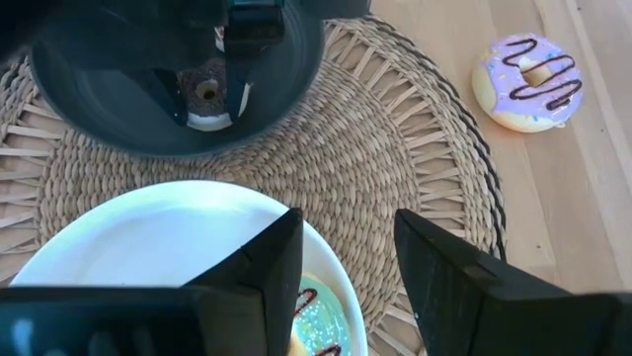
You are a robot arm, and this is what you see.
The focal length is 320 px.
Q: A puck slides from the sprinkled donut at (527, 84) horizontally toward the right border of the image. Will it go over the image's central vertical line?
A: no
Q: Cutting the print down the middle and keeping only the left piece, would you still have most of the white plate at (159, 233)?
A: yes
